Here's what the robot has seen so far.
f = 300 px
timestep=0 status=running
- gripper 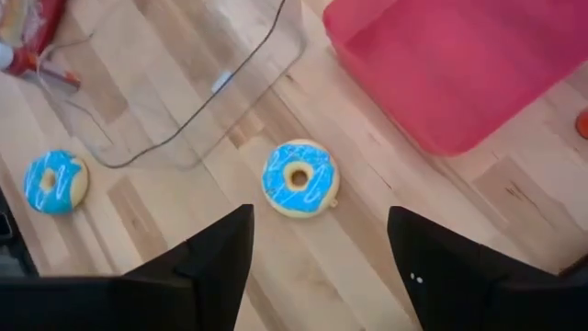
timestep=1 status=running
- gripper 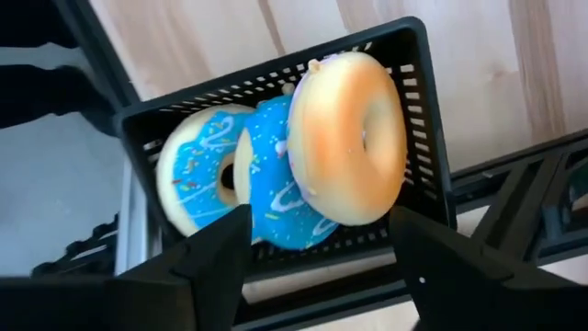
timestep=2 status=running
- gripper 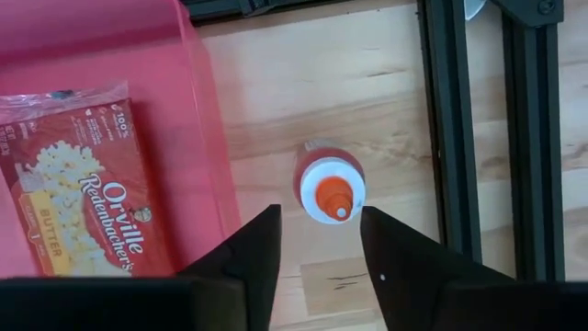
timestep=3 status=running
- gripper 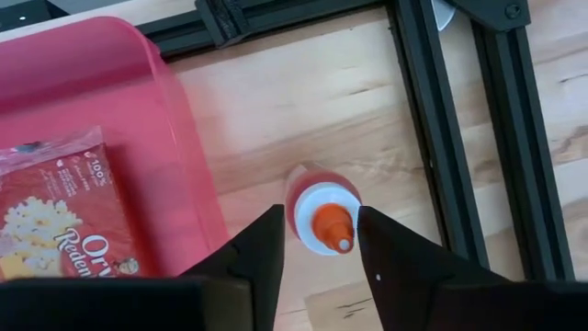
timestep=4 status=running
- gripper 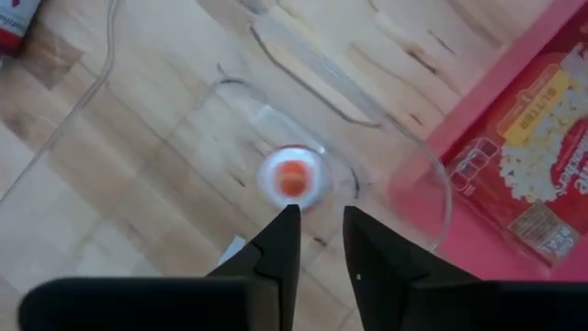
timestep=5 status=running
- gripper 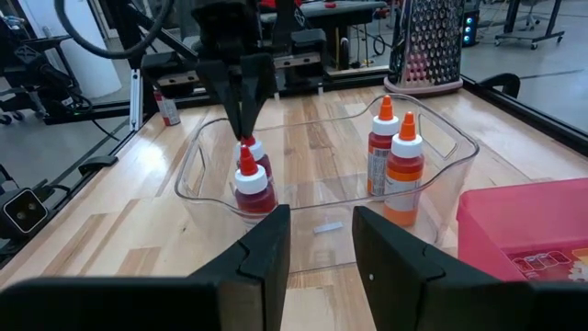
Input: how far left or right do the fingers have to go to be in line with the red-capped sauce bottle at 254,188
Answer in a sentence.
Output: It's 0.045 meters left.
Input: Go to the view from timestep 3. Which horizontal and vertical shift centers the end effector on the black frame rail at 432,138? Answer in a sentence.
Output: It needs 0.081 meters right and 0.004 meters up.
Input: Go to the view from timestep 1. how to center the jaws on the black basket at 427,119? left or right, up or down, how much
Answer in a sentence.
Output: Go 0.054 meters right and 0.026 meters up.
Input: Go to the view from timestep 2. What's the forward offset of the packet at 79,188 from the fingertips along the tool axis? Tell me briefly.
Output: 0.094 meters from the fingertips.
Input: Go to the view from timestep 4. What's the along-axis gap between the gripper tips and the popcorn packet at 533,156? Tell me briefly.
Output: 0.101 meters more.
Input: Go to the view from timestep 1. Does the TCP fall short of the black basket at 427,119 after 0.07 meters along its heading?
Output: No
